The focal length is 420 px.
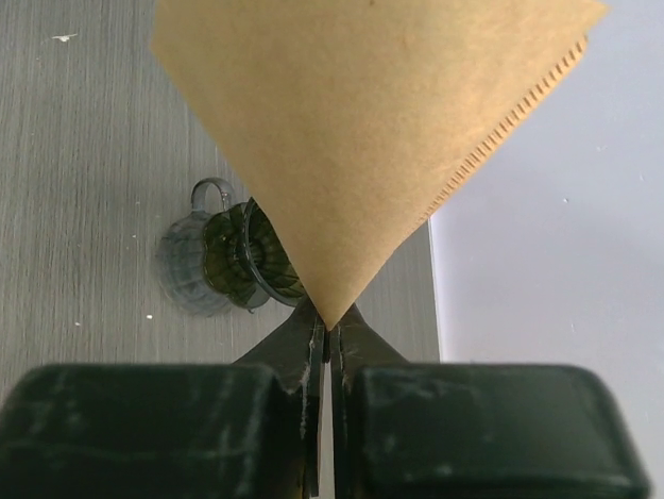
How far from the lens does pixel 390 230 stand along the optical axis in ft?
0.336

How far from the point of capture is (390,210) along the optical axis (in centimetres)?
9.9

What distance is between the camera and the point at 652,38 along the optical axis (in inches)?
22.97

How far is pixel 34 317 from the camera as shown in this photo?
0.343 m

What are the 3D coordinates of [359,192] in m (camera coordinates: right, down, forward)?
(0.006, -0.013, 0.097)

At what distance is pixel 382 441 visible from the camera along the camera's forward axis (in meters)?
0.032

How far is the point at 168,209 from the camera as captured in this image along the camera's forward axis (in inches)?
17.24

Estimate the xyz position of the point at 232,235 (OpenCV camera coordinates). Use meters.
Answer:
(-0.079, -0.011, 0.331)

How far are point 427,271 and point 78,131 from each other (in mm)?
574

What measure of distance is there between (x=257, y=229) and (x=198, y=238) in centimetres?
5.3

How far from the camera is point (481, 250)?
2.413 feet

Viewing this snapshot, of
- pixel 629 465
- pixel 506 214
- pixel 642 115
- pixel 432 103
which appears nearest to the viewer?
pixel 629 465

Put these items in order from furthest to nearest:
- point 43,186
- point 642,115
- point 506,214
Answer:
point 506,214
point 642,115
point 43,186

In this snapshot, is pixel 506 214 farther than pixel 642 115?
Yes

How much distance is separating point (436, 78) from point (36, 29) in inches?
17.54

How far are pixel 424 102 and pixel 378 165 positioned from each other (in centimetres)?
1.6

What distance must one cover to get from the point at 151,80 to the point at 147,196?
0.427 ft

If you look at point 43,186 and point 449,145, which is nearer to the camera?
point 449,145

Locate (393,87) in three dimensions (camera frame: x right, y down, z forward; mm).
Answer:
(13, -33, 85)

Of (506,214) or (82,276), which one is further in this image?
(506,214)

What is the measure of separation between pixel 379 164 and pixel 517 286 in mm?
668

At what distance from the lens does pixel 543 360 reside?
64.8 cm

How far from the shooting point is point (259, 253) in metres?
0.392
